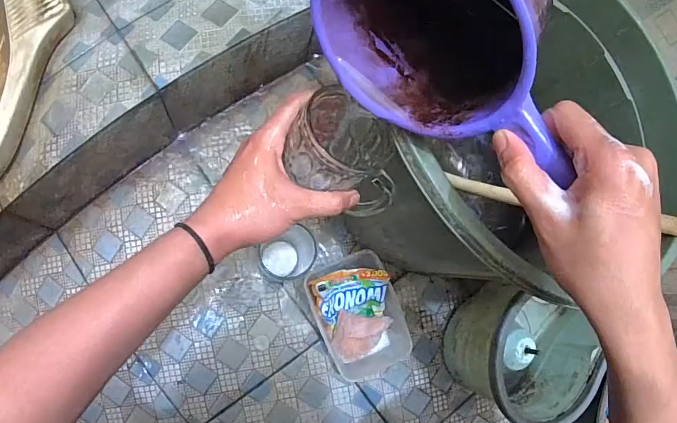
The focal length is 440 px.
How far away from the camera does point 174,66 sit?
505mm

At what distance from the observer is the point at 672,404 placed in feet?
0.610

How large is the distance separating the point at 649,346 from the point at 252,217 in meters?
0.278

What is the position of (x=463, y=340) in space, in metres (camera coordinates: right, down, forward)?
(0.192, 0.192, 0.625)

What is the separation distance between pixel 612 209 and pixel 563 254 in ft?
0.121

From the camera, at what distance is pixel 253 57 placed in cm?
59.3

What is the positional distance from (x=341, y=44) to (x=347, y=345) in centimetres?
47.2

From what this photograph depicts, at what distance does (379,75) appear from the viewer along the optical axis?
29.6 cm

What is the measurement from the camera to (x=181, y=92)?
0.540 meters

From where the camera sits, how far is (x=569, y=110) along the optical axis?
206 mm

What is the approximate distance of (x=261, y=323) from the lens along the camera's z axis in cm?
64.6

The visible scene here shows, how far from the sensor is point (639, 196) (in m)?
0.180

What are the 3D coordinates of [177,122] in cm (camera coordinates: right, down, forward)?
(-23.8, -13.8, 61.6)

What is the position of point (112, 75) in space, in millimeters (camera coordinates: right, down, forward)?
(-283, -183, 488)

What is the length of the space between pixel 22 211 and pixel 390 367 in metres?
0.603

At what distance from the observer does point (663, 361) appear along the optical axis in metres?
0.185
